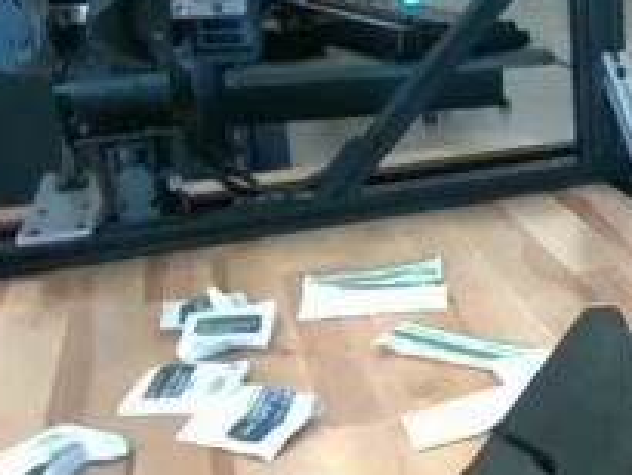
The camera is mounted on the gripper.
camera depth of the surface at (x=408, y=467) (cm):
44.2
the surface at (x=408, y=467) to the surface at (x=596, y=353) straight line (cm):
36.0
line length the surface at (x=291, y=464) to the surface at (x=479, y=337) (cm):
13.4
distance from camera to the surface at (x=20, y=223) (cm):
81.0
the surface at (x=75, y=374) depth (cm):
58.2
camera proximity the surface at (x=479, y=337) vs the surface at (x=596, y=353):
surface at (x=596, y=353)
the surface at (x=291, y=464) camera distance (cm):
46.3
